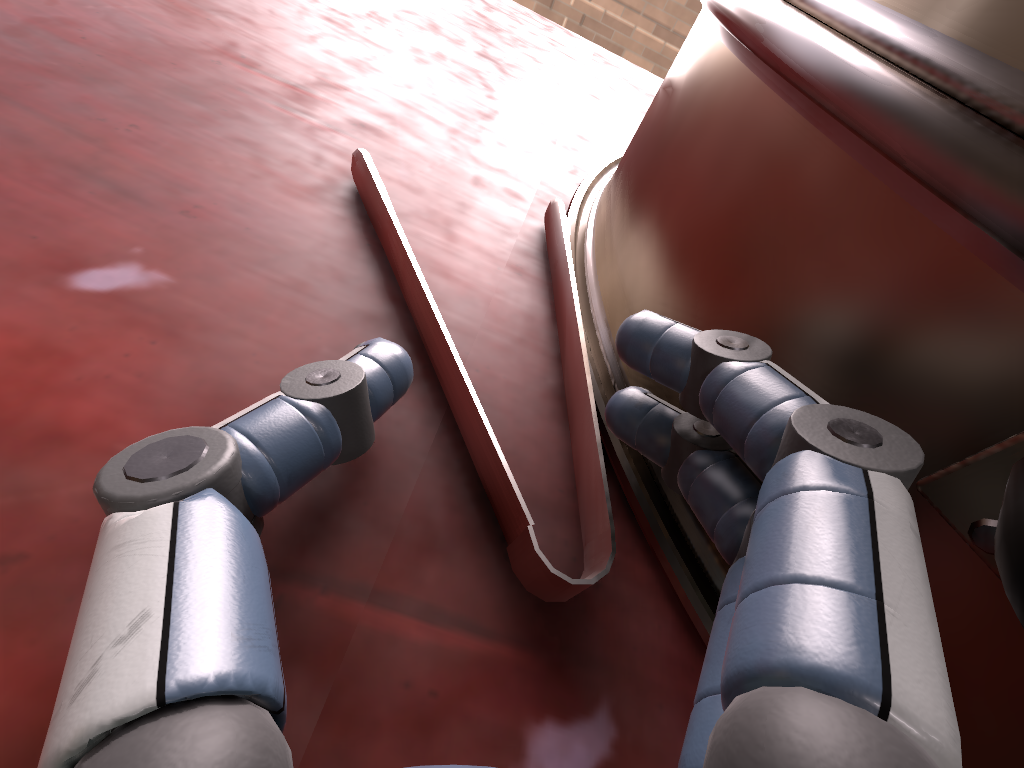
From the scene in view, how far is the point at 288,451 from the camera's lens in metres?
0.089

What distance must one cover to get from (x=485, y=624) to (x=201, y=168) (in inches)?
7.72

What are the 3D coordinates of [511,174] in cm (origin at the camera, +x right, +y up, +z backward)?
(0.0, 12.4, -27.1)

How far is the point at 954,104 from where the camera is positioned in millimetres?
83

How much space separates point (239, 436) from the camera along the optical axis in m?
0.084

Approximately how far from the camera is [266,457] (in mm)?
86

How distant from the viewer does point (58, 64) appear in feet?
0.617

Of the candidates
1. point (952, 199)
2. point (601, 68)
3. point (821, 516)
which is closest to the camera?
point (821, 516)

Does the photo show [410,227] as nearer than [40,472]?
No

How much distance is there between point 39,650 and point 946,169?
18.5 centimetres

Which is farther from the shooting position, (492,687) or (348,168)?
(348,168)

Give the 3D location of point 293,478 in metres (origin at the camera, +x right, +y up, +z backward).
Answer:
(-0.043, -0.019, -0.090)

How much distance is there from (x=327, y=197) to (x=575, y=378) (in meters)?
0.132

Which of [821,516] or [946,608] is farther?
[946,608]

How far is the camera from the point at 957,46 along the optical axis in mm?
86

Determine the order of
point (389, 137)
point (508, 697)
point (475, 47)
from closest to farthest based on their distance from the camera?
1. point (508, 697)
2. point (389, 137)
3. point (475, 47)

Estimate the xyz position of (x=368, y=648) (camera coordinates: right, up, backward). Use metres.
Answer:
(-0.032, -0.059, -0.101)

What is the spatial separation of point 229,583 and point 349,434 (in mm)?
47

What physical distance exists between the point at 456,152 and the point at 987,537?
0.269 m

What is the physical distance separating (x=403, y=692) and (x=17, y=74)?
0.857 feet

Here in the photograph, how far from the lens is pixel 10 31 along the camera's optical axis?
0.190 metres

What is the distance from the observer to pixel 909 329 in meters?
0.093

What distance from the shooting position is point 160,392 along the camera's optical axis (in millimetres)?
120
